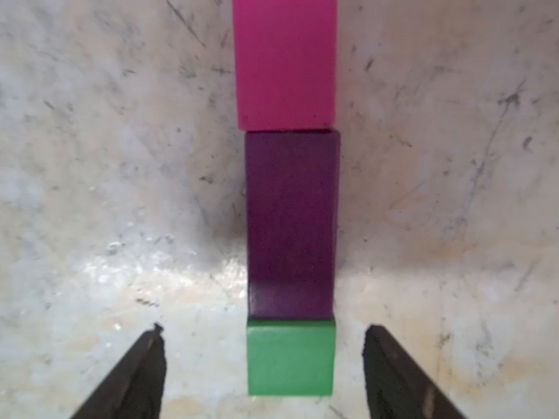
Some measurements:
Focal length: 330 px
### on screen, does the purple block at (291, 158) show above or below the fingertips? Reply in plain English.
The purple block at (291, 158) appears above the fingertips in the 2D image.

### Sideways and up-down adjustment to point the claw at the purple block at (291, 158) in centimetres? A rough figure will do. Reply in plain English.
1 centimeter to the right and 5 centimeters up to line up with the purple block at (291, 158).

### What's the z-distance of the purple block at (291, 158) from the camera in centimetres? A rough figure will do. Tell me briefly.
It's about 10 centimeters away.

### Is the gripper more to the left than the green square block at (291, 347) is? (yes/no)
Yes.

